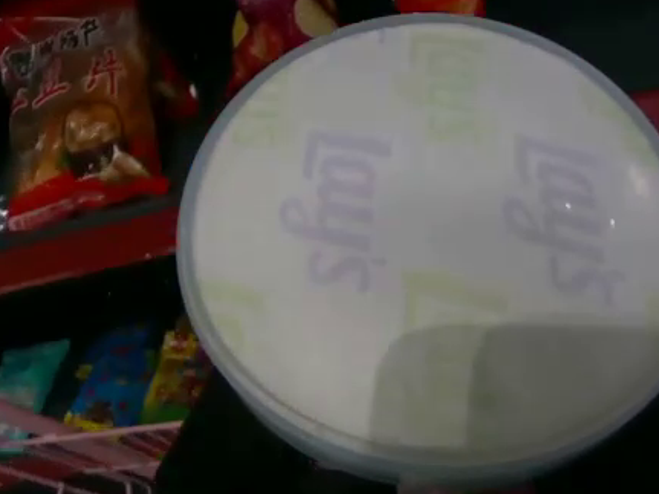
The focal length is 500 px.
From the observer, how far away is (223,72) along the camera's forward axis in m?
0.595

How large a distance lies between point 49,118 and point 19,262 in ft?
0.450

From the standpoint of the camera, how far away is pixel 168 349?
33.61 inches

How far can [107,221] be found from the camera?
0.462 metres

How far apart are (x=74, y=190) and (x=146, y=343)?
47.2 cm

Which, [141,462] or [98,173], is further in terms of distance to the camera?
[141,462]

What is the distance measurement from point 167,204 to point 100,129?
0.316ft

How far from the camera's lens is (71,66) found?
492mm

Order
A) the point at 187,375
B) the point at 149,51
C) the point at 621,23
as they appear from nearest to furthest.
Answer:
the point at 621,23 < the point at 149,51 < the point at 187,375

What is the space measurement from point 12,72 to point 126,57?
4.83 inches

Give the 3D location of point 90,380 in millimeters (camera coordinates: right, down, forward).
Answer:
(-392, 222, 857)

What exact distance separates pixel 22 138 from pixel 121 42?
0.432 feet

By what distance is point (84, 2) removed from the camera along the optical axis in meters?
0.522

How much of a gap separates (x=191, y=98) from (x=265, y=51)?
0.360ft

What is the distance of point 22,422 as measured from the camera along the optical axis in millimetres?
521

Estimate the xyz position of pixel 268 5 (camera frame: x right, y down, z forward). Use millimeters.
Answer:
(-60, -244, 512)

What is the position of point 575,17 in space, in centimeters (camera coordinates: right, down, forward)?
(24.1, -22.4, 46.5)

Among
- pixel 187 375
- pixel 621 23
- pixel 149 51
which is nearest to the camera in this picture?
pixel 621 23

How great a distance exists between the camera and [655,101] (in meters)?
0.357

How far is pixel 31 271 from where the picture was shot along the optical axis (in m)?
0.490

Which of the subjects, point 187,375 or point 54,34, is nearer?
point 54,34

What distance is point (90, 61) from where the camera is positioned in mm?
492
